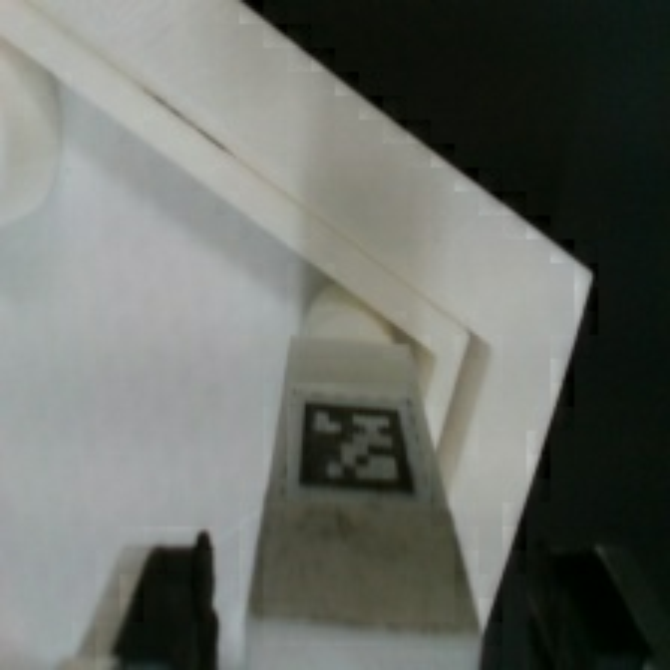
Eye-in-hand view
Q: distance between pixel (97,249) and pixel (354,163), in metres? Estimated: 0.086 metres.
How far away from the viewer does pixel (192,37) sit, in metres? Its depth is about 0.118 metres.
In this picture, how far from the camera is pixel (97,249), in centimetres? 15.1 centimetres from the camera.
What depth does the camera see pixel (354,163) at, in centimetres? About 12.2 centimetres.
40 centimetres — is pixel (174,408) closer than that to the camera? Yep
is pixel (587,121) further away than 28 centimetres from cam Nope
